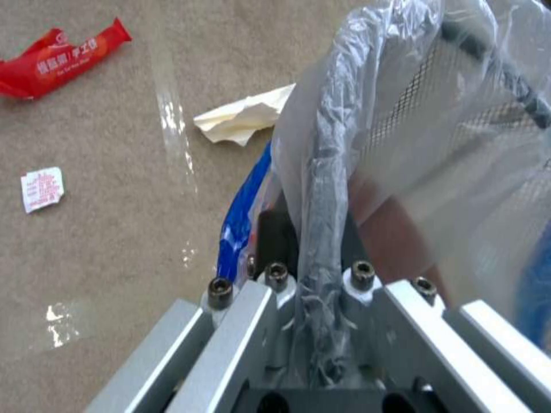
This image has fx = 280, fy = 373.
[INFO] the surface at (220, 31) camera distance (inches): 25.9
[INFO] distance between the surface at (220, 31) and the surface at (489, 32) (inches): 24.5
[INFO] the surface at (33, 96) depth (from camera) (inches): 17.1
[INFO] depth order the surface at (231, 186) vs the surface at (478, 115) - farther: surface at (231, 186)
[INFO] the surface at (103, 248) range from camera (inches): 16.0
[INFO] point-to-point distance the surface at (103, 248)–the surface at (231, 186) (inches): 8.6
